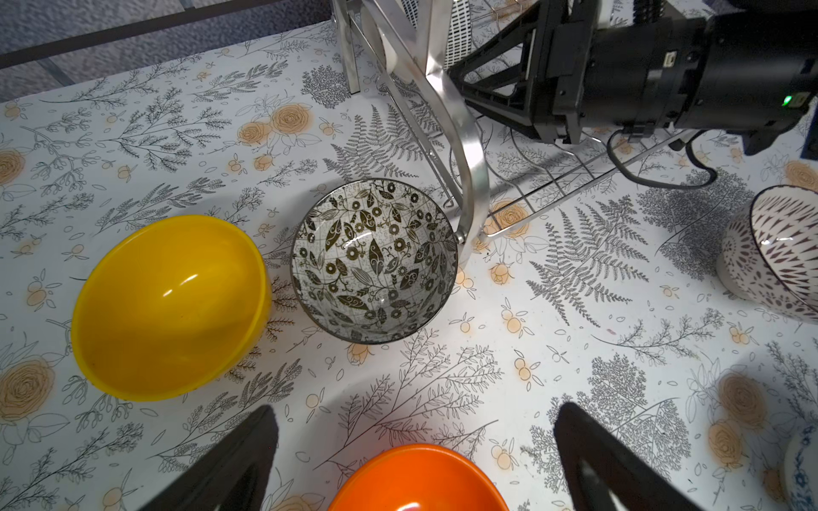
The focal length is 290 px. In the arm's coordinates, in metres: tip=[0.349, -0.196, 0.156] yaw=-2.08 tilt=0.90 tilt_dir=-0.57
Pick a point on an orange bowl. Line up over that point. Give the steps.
Orange bowl: at (416, 477)
Spot straight below the gripper: (400, 403)
Offset right in the image ≈ 0.009 m
Offset up in the image ≈ -0.039 m
Image right, in the arm's axes = (cos(yaw), sin(yaw)) = (cos(-2.08), sin(-2.08)) = (-0.487, -0.873)
Image up, in the arm's axes = (-sin(yaw), cos(yaw)) = (0.873, -0.487)
Move = offset right * image right + offset up * image up = 0.009 * (-0.487, -0.873) + (-0.039) * (0.873, -0.487) = (-0.038, 0.011) m
Goal = tip + move = (0.349, -0.196) + (-0.038, 0.011) = (0.311, -0.185) m
Length of the move = sqrt((-0.038)^2 + 0.011^2) = 0.040 m
Lined up to begin with (within 0.02 m)? 0.040 >= 0.02, so no
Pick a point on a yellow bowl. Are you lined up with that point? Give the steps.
Yellow bowl: at (174, 300)
Spot straight below the gripper: (400, 403)
Offset right in the image ≈ -0.173 m
Offset up in the image ≈ 0.068 m
Image right, in the arm's axes = (cos(yaw), sin(yaw)) = (cos(-2.08), sin(-2.08)) = (-0.487, -0.873)
Image up, in the arm's axes = (-sin(yaw), cos(yaw)) = (0.873, -0.487)
Move = offset right * image right + offset up * image up = -0.173 * (-0.487, -0.873) + 0.068 * (0.873, -0.487) = (0.144, 0.118) m
Goal = tip + move = (0.349, -0.196) + (0.144, 0.118) = (0.493, -0.078) m
Length of the move = sqrt(0.144^2 + 0.118^2) = 0.186 m
Lined up (within 0.02 m)? 0.186 >= 0.02, so no
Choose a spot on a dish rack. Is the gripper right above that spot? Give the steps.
Dish rack: at (580, 167)
Spot straight below the gripper: (400, 403)
Offset right in the image ≈ 0.197 m
Offset up in the image ≈ 0.220 m
Image right, in the arm's axes = (cos(yaw), sin(yaw)) = (cos(-2.08), sin(-2.08)) = (-0.487, -0.873)
Image up, in the arm's axes = (-sin(yaw), cos(yaw)) = (0.873, -0.487)
Move = offset right * image right + offset up * image up = 0.197 * (-0.487, -0.873) + 0.220 * (0.873, -0.487) = (0.096, -0.279) m
Goal = tip + move = (0.349, -0.196) + (0.096, -0.279) = (0.445, -0.475) m
Length of the move = sqrt(0.096^2 + (-0.279)^2) = 0.295 m
Lined up (within 0.02 m)? 0.295 >= 0.02, so no
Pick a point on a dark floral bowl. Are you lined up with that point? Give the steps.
Dark floral bowl: at (373, 268)
Spot straight below the gripper: (400, 403)
Offset right in the image ≈ -0.025 m
Offset up in the image ≈ 0.100 m
Image right, in the arm's axes = (cos(yaw), sin(yaw)) = (cos(-2.08), sin(-2.08)) = (-0.487, -0.873)
Image up, in the arm's axes = (-sin(yaw), cos(yaw)) = (0.873, -0.487)
Move = offset right * image right + offset up * image up = -0.025 * (-0.487, -0.873) + 0.100 * (0.873, -0.487) = (0.099, -0.027) m
Goal = tip + move = (0.349, -0.196) + (0.099, -0.027) = (0.448, -0.223) m
Length of the move = sqrt(0.099^2 + (-0.027)^2) = 0.103 m
Lined up (within 0.02 m)? 0.103 >= 0.02, so no
